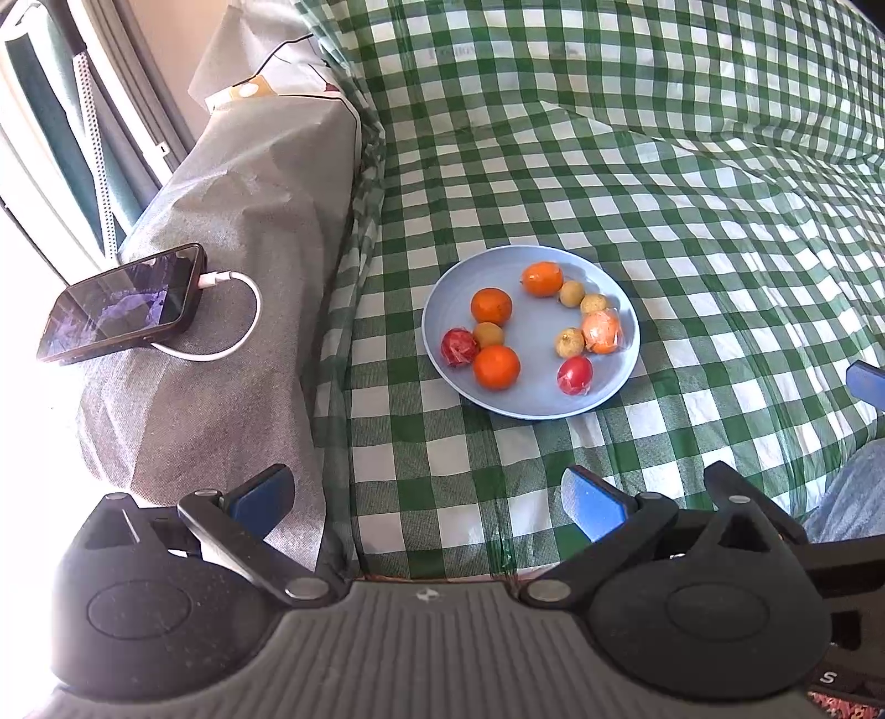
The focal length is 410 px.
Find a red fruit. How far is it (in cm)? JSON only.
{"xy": [459, 348], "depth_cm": 34.3}
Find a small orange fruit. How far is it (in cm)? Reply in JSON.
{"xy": [496, 365], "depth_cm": 33.1}
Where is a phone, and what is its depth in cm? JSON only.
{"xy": [139, 303], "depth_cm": 22.5}
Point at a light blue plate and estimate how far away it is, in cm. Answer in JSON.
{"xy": [536, 323], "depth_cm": 37.8}
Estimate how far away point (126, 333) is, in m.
0.213
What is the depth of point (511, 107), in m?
0.550
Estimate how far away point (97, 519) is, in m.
0.068
